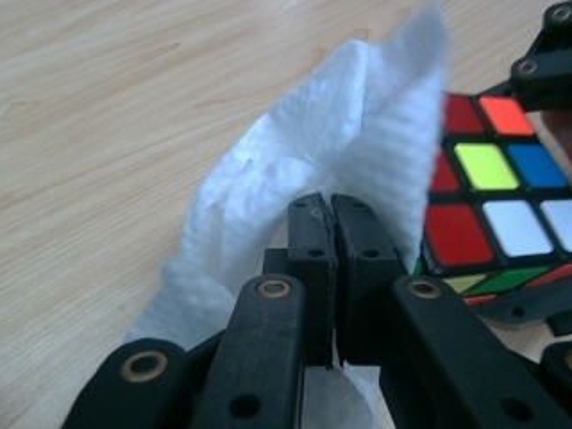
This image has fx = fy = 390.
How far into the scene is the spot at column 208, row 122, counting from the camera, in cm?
21.6 centimeters

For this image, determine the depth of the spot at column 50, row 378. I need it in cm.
14.1 centimeters

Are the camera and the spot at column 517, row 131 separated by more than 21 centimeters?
nope

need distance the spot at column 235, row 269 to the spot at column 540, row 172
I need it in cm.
8.9 centimeters

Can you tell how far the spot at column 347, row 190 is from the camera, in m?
0.094 meters

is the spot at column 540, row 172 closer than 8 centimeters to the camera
nope

